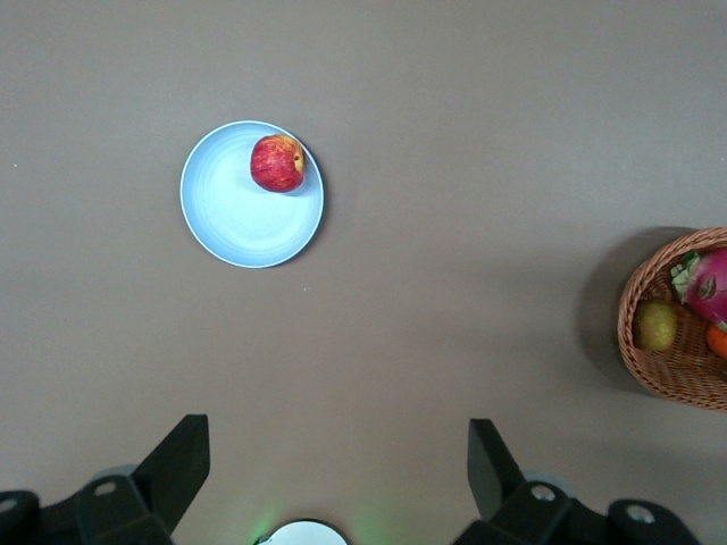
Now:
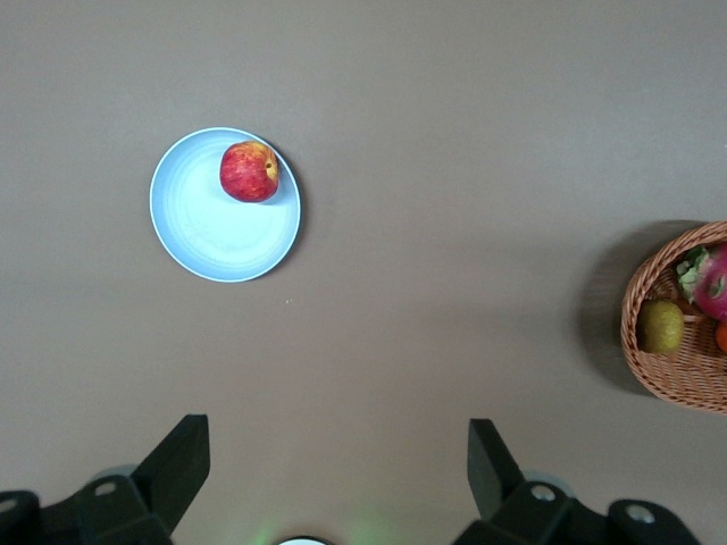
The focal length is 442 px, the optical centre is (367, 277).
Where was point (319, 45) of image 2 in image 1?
[348, 49]
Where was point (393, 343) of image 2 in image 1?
[403, 333]
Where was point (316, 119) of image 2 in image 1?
[341, 118]
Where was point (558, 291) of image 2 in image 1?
[561, 289]
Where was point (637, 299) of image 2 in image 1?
[634, 297]
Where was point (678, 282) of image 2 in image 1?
[671, 283]
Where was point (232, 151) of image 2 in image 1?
[263, 143]
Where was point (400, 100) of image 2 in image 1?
[421, 104]
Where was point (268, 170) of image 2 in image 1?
[296, 163]
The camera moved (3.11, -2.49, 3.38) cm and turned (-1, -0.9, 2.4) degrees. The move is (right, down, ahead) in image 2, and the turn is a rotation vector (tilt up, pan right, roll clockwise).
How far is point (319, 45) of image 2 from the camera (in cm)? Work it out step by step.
Match in image 1: (348, 49)
Lens distortion: small
With the camera's turn undone = (348, 49) rotated by (1, 0.9, -2.4) degrees = (345, 40)
Parallax in x = 345 − 319 = 26 px
Pixels from centre = 345 − 367 = -22 px
Depth = (focal length × move right − pixels from centre × move ahead) ÷ parallax = (442 × 3.11 − (-22) × 3.38) ÷ 26 = (1374.62 − (-74.36)) ÷ 26 = 1448.98 ÷ 26 = 55.7 cm
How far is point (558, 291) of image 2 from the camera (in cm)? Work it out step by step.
Match in image 1: (561, 289)
Lens distortion: small
With the camera's turn undone = (561, 289) rotated by (1, 0.9, -2.4) degrees = (569, 273)
Parallax in y = 273 − 291 = -18 px
Pixels from centre = 273 − 277 = -4 px
Depth = (focal length × move down − pixels from centre × move ahead) ÷ parallax = (442 × (-2.49) − (-4) × 3.38) ÷ (-18) = (-1100.58 − (-13.52)) ÷ (-18) = -1087.06 ÷ (-18) = 60.4 cm
